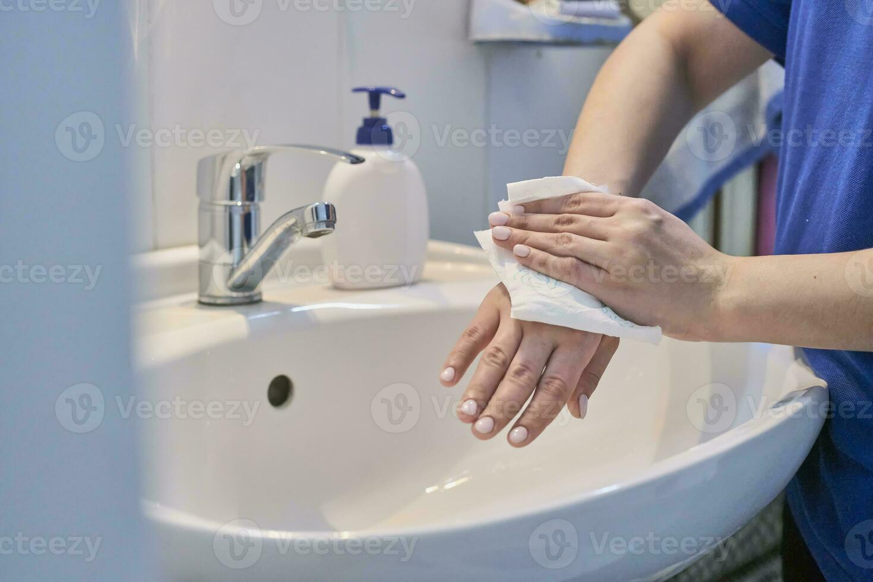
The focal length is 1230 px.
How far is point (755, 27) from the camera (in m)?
1.034
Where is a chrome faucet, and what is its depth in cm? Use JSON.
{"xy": [241, 221], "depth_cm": 103.6}
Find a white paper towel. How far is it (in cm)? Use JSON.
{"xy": [546, 288], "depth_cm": 88.0}
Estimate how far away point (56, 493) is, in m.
0.518
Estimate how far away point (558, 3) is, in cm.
139.1
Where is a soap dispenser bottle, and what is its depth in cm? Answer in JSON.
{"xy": [376, 210], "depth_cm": 112.9}
